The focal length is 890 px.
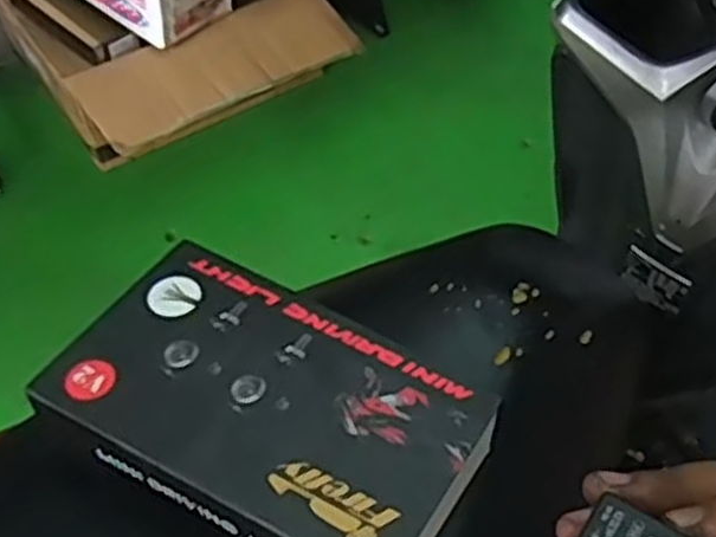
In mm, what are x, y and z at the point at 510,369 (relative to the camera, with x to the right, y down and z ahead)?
(101, 67, 580)

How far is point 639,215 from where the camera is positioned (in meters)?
0.96

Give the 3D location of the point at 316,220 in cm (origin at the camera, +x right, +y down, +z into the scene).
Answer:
(-7.7, -9.9, 190.2)

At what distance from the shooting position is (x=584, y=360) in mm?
620

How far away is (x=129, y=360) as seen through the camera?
1.699 ft

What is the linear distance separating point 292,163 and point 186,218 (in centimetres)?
24.5

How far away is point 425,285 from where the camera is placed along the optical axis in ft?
2.03

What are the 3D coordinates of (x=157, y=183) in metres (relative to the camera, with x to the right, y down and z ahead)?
(-0.405, -0.177, 2.005)

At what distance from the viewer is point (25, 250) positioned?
77.92 inches

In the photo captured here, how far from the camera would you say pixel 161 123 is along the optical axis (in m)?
1.79

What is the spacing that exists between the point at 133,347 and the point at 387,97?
1516mm

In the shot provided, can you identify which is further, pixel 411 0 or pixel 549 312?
pixel 411 0

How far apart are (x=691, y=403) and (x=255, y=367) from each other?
781mm

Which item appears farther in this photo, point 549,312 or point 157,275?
point 549,312

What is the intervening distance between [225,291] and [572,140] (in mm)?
591

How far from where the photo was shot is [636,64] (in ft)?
2.79

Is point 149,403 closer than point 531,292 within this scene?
Yes

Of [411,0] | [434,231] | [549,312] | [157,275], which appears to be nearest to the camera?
[157,275]

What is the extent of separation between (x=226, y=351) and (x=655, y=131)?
1.826ft

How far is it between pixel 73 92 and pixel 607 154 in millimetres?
1231

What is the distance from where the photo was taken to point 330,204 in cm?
190.2

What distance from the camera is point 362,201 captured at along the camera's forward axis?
190.1 centimetres

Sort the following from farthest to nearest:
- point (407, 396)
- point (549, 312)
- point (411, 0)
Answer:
point (411, 0) → point (549, 312) → point (407, 396)
